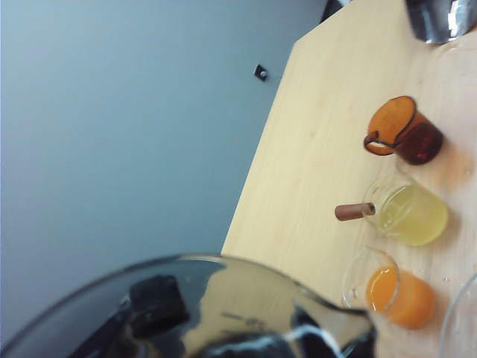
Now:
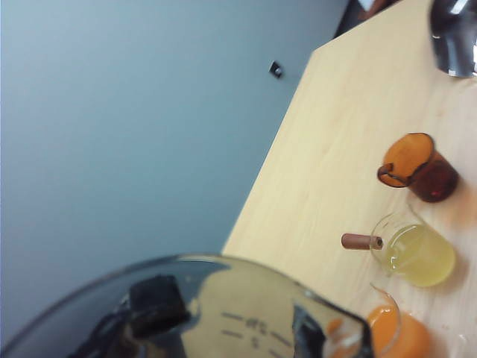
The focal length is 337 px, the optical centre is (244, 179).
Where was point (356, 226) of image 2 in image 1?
[349, 200]
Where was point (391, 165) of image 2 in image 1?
[376, 132]
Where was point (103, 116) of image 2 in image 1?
[92, 131]
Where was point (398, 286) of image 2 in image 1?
[396, 249]
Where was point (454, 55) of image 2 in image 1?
[430, 24]
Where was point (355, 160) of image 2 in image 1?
[342, 138]
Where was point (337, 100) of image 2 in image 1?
[321, 84]
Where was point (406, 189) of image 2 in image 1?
[393, 155]
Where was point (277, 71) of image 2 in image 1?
[262, 74]
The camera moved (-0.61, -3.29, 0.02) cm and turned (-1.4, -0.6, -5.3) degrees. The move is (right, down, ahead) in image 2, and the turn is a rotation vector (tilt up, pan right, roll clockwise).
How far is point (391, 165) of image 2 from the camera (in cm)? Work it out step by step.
In image 1: (376, 132)
Lens distortion: small
Without the rotation = (376, 132) rotated by (1.4, 0.6, 5.3) degrees = (385, 136)
Disparity in y = 136 − 165 = -29 px
Pixels from centre = 136 − 179 = -43 px
Depth = (focal length × move down − pixels from centre × move ahead) ÷ disparity = (337 × (-3.29) − (-43) × 0.02) ÷ (-29) = (-1108.73 − (-0.86)) ÷ (-29) = -1107.87 ÷ (-29) = 38.2 cm
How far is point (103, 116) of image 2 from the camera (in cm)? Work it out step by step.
In image 1: (92, 131)
Lens distortion: small
Without the rotation = (92, 131) rotated by (1.4, 0.6, 5.3) degrees = (101, 109)
Disparity in y = 109 − 116 = -7 px, too small to triangulate
Estimated depth ≈ 153.9 cm
